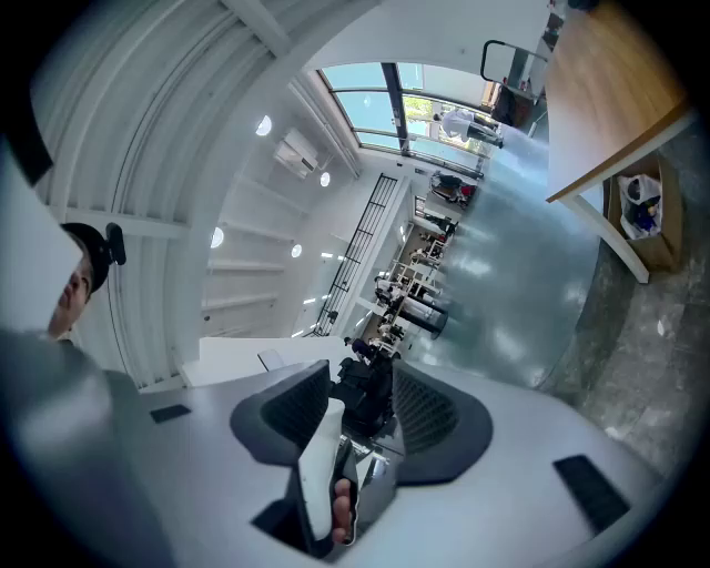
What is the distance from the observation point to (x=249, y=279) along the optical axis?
20.179 feet

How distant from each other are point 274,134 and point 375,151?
3496 millimetres

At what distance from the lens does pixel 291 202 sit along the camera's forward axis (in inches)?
239.68

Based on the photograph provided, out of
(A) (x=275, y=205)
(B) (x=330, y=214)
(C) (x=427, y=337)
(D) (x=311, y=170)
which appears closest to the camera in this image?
(C) (x=427, y=337)

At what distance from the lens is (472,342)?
1.380 meters

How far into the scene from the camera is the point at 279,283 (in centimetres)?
788.4

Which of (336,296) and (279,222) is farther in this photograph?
(336,296)

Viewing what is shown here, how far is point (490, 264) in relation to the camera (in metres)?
1.764

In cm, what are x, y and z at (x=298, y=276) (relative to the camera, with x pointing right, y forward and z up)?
(-262.0, 755.6, 17.0)

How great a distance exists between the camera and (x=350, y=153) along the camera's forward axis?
5527 mm

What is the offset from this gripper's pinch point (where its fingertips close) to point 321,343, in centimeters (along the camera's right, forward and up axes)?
(-96.3, 442.1, -172.5)

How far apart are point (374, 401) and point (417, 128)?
606.4cm

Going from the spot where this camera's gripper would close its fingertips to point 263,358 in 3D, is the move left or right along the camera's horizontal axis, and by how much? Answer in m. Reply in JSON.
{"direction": "left", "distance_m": 0.978}

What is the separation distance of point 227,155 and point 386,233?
5.991 metres

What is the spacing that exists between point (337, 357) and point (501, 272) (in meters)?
3.895

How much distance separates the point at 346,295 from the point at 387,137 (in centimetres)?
605.6

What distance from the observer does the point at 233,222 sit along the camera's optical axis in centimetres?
446.5

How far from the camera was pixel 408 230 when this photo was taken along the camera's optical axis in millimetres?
8232

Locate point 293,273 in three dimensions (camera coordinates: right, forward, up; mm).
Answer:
(-2924, 7638, 329)

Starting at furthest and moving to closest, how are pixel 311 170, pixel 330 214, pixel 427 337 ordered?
pixel 330 214, pixel 311 170, pixel 427 337

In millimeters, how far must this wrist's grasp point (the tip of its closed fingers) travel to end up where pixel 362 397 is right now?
2034

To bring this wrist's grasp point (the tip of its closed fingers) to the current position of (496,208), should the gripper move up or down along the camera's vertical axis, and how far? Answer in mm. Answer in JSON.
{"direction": "up", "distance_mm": 1263}

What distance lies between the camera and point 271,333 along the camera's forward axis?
8.202 meters

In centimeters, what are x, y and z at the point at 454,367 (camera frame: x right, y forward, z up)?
(99.5, 144.1, -88.1)

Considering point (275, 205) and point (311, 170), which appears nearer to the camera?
point (311, 170)

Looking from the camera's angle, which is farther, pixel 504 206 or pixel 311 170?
pixel 311 170

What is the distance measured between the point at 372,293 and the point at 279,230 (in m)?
4.871
